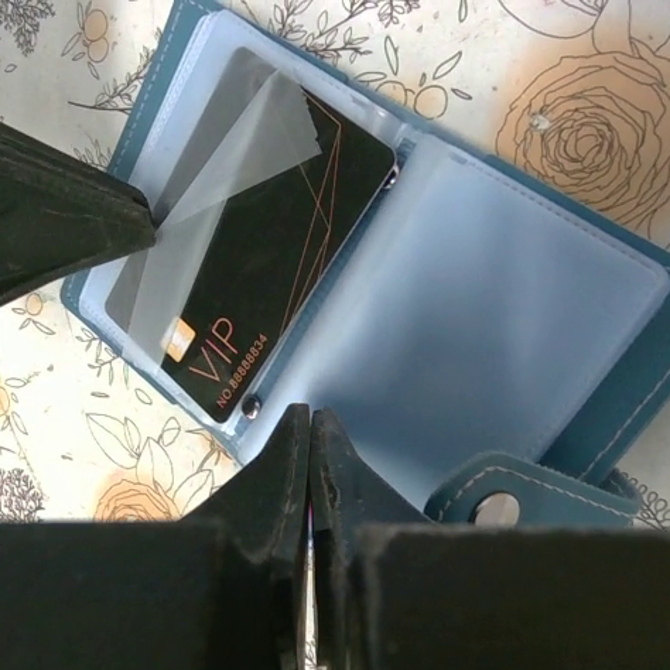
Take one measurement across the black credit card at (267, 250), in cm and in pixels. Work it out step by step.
Actual size ≈ 8.4 cm
Edges: (178, 384), (351, 124)
Size in the image = sqrt((351 - 178)^2 + (384 - 124)^2) = 312 px
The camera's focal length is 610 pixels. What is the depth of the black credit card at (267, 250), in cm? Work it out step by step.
Depth = focal length * actual size / size in the image = 610 * 8.4 / 312 = 16.4 cm
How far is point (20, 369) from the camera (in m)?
0.219
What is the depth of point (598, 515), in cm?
11.7
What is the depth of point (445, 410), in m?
0.138
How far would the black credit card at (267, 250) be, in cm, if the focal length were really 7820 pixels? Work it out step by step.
Depth = focal length * actual size / size in the image = 7820 * 8.4 / 312 = 210.5 cm
